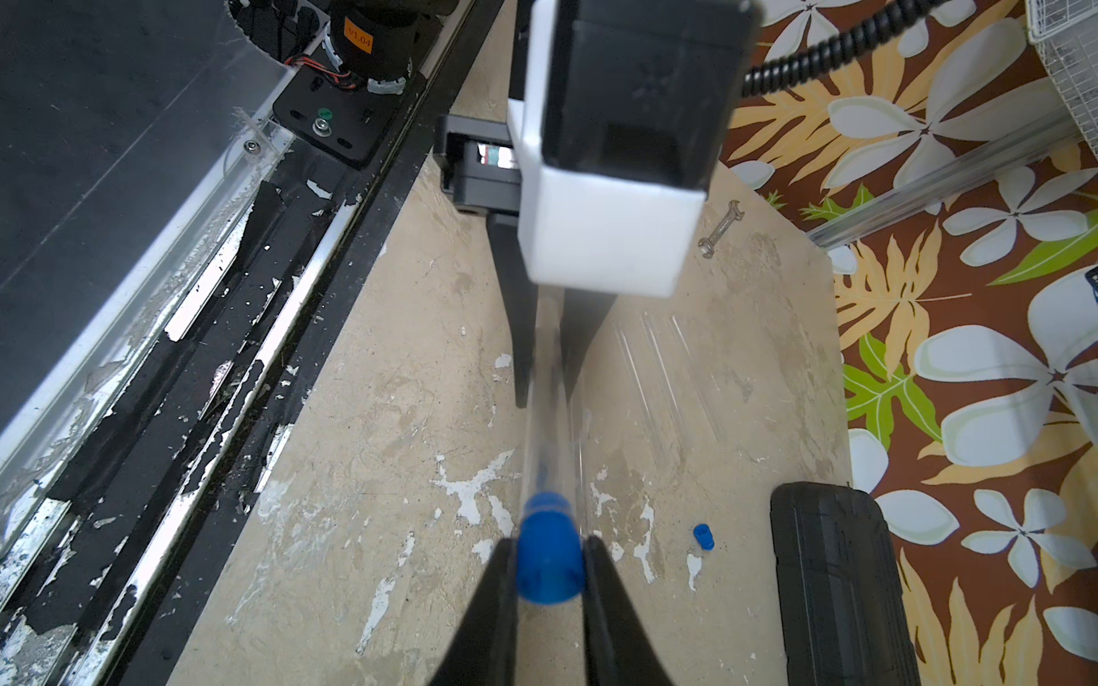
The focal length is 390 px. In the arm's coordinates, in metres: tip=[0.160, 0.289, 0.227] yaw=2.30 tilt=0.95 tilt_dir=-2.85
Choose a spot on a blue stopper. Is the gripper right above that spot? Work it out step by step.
Blue stopper: pixel (551, 553)
Going straight down, the gripper lands at: (549, 561)
Error right in the picture: about -0.007 m
Error up in the picture: about 0.003 m
Picture right, in the arm's axes = (cos(yaw), sin(yaw)) = (cos(2.30), sin(2.30)) = (-0.666, 0.746)
Picture up, in the arm's axes = (-sin(yaw), cos(yaw)) = (-0.746, -0.666)
Move = error right * picture right + error up * picture up = -0.007 * (-0.666, 0.746) + 0.003 * (-0.746, -0.666) = (0.002, -0.007) m
Goal = tip + move = (0.160, 0.289) + (0.002, -0.007) = (0.162, 0.282) m
Distance to move = sqrt(0.002^2 + (-0.007)^2) = 0.007 m
Lined up (within 0.02 m)? 0.007 < 0.02, so yes
